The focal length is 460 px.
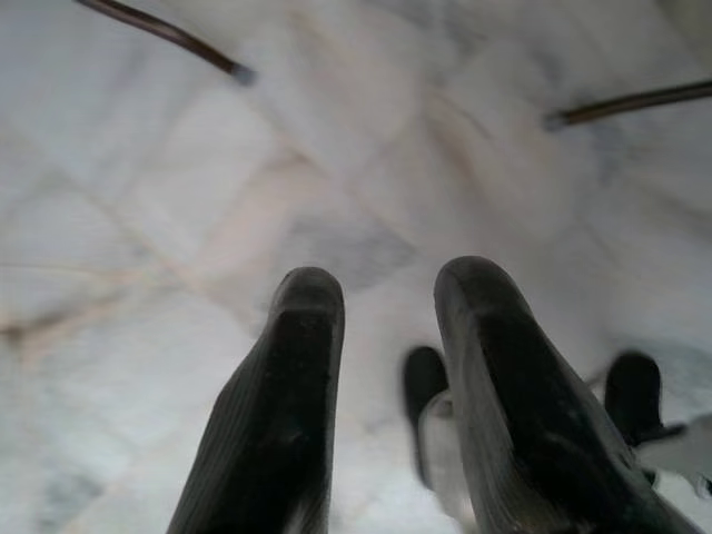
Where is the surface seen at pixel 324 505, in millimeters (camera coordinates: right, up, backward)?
(-7, -43, -81)

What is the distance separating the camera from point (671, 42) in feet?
2.745

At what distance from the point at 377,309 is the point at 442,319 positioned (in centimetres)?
56.1

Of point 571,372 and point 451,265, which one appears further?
point 451,265

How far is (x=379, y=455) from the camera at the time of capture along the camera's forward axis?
63.8cm

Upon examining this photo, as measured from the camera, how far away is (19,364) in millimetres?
645

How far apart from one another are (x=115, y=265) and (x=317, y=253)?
29.9 centimetres

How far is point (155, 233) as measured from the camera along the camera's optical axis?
0.663m

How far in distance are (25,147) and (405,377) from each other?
2.501ft

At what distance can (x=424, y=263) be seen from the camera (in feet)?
2.162

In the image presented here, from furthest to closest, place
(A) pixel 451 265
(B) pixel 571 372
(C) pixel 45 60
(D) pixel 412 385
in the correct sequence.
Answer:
(C) pixel 45 60 > (D) pixel 412 385 > (A) pixel 451 265 > (B) pixel 571 372

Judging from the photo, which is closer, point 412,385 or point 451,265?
point 451,265

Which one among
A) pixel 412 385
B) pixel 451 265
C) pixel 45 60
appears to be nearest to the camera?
pixel 451 265

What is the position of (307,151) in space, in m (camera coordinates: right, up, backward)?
(-0.078, 0.171, -0.667)

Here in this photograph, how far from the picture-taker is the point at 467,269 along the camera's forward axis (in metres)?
0.094

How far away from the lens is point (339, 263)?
25.84 inches

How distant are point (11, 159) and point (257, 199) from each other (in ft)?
1.563

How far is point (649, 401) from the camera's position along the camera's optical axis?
0.582 metres

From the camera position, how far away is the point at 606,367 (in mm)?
650

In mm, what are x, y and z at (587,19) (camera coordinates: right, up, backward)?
(419, 457, -824)

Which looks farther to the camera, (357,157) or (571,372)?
(357,157)

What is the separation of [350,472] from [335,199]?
39.1 centimetres

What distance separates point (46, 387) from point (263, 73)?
559 millimetres
